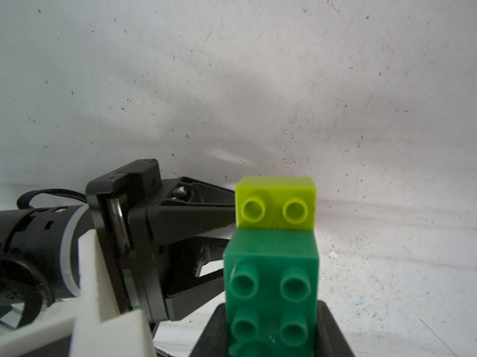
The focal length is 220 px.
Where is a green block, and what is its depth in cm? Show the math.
Location: (276, 202)
Opposite edges: (235, 202), (315, 203)
Size in the image = sqrt((315 - 235)**2 + (203 - 202)**2) = 80 px
True size ~ 3.0 cm
Distance = focal length * true size / size in the image = 220 * 3.0 / 80 = 8.2 cm
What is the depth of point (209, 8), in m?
0.15
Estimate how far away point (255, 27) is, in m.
0.15
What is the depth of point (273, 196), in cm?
8.3
